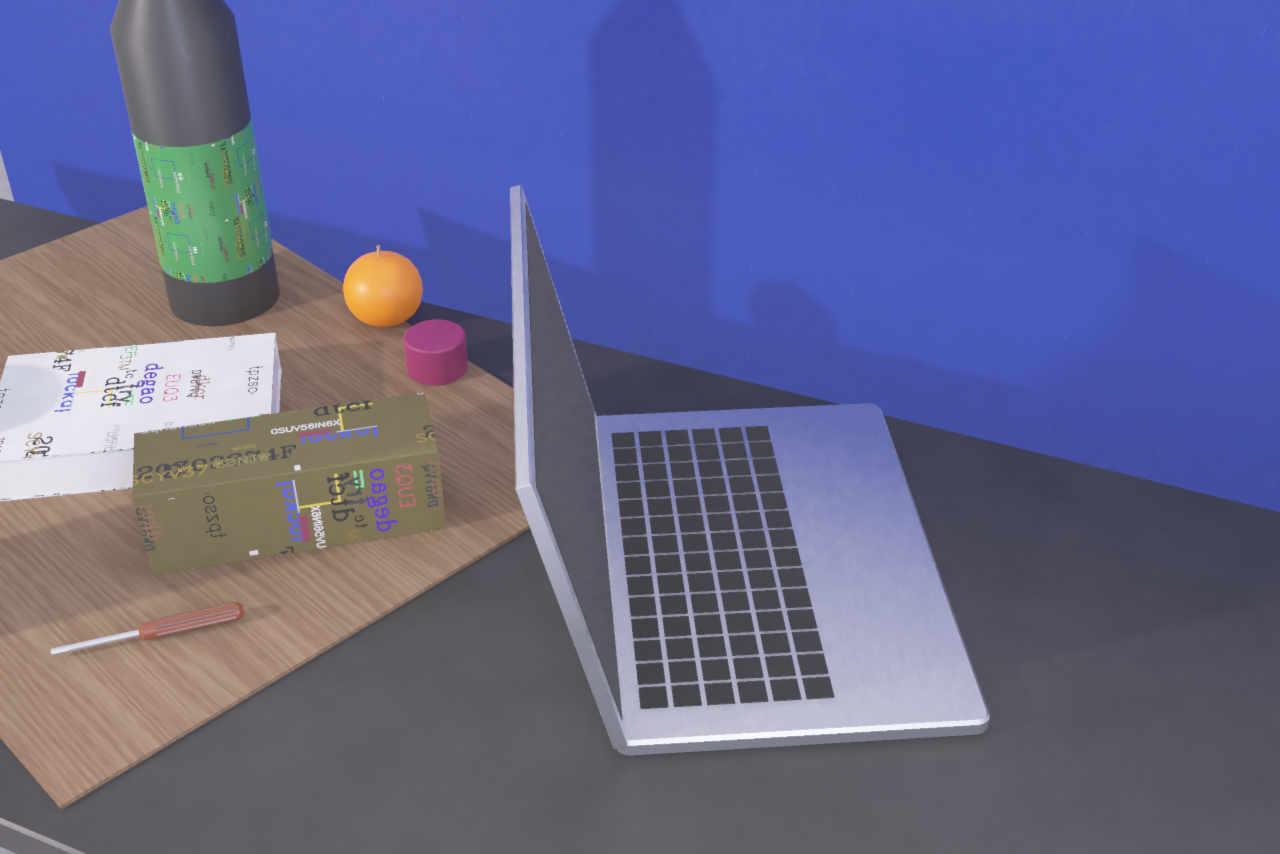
please estimate depth for the cylinder at column 435, row 352
(in millimeters) approximately 1115 mm
Looking at this photo, what's the depth of pixel column 338, row 717 (millimeters)? approximately 869 mm
Between the screwdriver at column 169, row 626 and the box at column 286, row 482, what's the distance (millimeters)? approximately 111 mm
What distance separates the box at column 286, row 482 from the camera (millimeters)? approximately 946 mm
Is the screwdriver at column 169, row 626 further back in the scene than pixel column 644, row 238? no
Which is closer to the camera if you compare pixel column 111, row 489 and pixel column 956, row 710? pixel column 956, row 710
Quick one: depth of the laptop at column 730, row 559 (millimeters)? approximately 959 mm
